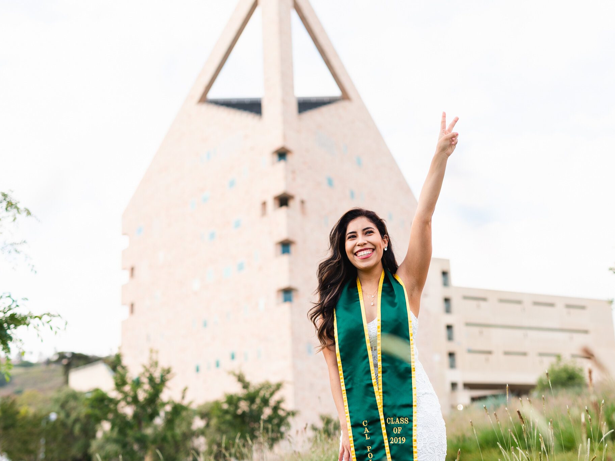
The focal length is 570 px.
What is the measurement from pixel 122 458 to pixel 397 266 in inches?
626

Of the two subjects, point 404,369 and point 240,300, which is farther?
point 240,300

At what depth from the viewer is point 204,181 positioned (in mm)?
32715

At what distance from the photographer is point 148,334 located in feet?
110

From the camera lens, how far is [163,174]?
3551 cm

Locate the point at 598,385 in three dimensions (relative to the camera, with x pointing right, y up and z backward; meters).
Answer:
(5.51, -2.95, -10.77)

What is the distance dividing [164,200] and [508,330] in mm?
43049

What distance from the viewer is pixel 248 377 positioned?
90.2ft

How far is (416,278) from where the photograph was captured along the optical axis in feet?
8.67

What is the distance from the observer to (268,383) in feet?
69.0

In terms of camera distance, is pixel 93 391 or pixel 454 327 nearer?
pixel 93 391

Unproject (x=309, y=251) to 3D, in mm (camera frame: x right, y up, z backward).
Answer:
(77, -1052, -28768)

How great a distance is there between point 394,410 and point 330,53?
33.3 meters

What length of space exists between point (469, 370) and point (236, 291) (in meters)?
36.6

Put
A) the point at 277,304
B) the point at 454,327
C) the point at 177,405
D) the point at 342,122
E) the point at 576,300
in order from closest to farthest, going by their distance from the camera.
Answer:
1. the point at 177,405
2. the point at 277,304
3. the point at 342,122
4. the point at 454,327
5. the point at 576,300

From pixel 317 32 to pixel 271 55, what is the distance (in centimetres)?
438

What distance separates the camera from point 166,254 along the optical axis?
3372cm

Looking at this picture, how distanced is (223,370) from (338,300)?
88.7 feet

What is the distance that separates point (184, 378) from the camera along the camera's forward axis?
30.6m

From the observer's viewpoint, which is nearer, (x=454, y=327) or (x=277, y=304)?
(x=277, y=304)

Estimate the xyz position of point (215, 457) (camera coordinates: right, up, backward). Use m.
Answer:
(-2.42, -5.97, -15.08)

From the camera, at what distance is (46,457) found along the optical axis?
3096 cm

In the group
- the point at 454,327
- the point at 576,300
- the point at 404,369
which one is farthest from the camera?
the point at 576,300
